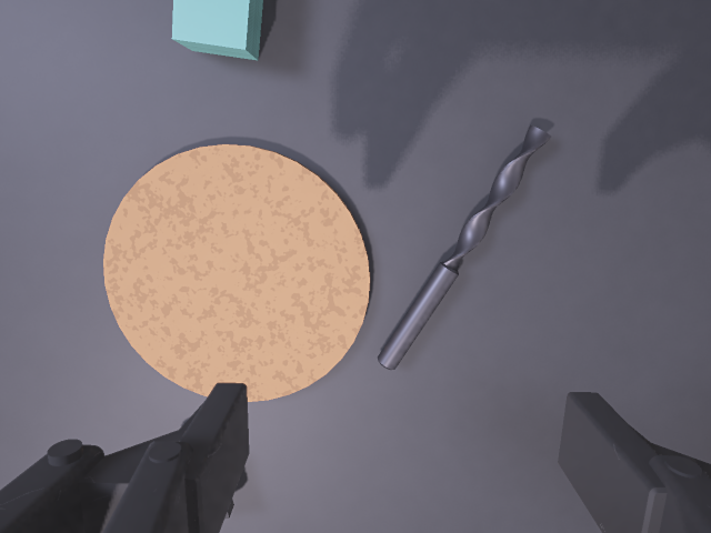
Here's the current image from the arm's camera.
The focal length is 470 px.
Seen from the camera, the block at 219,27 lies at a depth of 135 millimetres.
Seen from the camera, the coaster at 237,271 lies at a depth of 166 millimetres.
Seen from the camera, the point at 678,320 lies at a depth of 172 millimetres.
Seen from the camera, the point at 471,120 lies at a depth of 157 millimetres.
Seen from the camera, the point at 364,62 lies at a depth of 153 millimetres.
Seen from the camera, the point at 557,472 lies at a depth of 188 millimetres.
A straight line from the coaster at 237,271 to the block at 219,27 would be 77 millimetres long.
